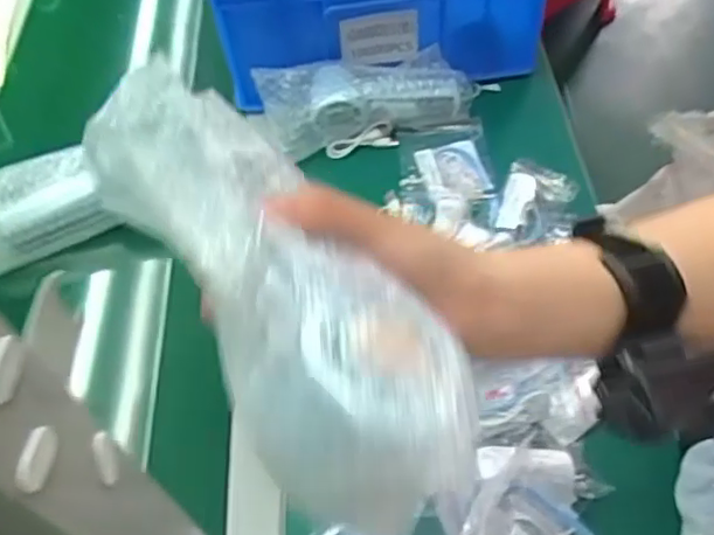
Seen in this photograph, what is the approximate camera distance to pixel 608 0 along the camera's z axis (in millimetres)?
2122

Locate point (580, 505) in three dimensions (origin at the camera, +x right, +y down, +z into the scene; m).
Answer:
(0.157, 0.168, 0.496)

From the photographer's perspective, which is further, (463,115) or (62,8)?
(62,8)

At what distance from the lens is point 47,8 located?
1121 millimetres

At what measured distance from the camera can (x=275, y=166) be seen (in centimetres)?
29.8

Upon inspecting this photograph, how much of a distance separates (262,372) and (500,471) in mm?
312

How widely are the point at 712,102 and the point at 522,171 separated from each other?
1.93m

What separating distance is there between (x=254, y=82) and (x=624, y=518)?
0.54 meters

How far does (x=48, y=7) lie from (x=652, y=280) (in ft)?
3.61

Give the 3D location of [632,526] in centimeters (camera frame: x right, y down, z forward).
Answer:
(22.9, 21.5, 58.5)

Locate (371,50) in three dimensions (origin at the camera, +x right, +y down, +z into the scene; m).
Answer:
(0.015, -0.225, 0.731)

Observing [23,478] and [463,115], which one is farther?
[463,115]

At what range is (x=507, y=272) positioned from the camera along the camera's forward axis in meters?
0.30

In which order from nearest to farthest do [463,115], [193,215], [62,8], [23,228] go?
1. [193,215]
2. [23,228]
3. [463,115]
4. [62,8]

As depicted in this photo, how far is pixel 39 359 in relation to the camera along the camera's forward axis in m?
0.19

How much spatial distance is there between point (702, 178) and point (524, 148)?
53.2 centimetres

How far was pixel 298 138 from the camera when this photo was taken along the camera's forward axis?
27.88 inches

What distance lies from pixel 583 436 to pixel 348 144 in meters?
0.37

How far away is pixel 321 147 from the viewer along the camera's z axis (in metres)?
0.72

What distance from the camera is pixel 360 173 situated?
733 mm

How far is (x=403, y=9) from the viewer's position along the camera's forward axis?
685mm

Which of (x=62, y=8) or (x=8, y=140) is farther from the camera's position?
(x=62, y=8)

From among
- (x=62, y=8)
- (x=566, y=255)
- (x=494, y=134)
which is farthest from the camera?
(x=62, y=8)
